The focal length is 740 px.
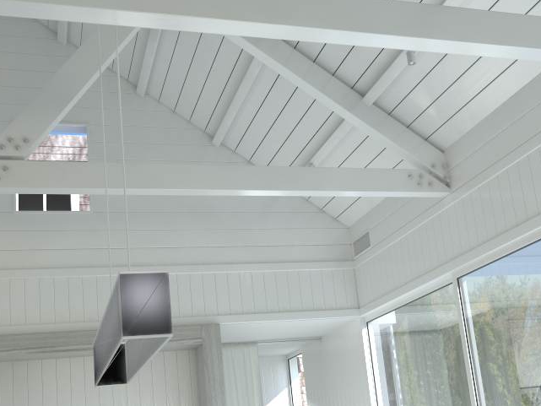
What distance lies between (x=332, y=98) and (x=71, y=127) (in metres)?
3.21

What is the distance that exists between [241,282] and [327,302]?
1.01m

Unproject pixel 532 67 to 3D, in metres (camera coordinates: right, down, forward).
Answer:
(1.87, -0.96, 5.30)

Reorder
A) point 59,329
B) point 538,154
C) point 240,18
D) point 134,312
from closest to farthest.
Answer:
1. point 134,312
2. point 240,18
3. point 538,154
4. point 59,329

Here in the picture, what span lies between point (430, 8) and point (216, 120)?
14.5 feet

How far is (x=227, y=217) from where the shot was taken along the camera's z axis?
27.2 feet

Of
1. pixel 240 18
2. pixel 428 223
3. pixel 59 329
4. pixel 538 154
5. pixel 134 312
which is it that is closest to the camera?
pixel 134 312

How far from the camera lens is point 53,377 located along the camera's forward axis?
298 inches

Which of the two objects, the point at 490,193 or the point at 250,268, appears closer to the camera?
the point at 490,193

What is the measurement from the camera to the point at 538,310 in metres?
5.30

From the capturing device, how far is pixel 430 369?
691 centimetres

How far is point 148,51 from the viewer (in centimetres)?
764

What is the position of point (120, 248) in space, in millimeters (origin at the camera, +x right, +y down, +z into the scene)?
(-1555, 480, 7833)

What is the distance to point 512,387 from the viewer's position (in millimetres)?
5577

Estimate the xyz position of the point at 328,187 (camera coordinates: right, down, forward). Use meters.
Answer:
(0.48, -0.12, 6.13)

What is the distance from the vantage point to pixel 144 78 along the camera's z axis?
26.6 feet

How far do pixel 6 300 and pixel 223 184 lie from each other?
2867 millimetres

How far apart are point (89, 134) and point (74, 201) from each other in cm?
344

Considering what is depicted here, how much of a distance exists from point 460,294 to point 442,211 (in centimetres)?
77

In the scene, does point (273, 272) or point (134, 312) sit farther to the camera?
point (273, 272)

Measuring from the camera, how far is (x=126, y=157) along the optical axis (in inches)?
322

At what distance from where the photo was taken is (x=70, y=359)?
7664 millimetres
